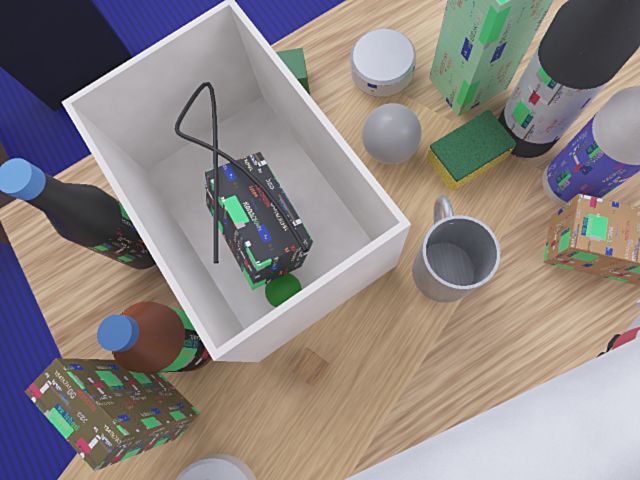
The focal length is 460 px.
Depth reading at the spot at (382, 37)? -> 603 mm
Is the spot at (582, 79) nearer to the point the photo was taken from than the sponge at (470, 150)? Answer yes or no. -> yes
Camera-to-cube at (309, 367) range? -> 508 mm
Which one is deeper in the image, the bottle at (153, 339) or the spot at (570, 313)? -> the spot at (570, 313)
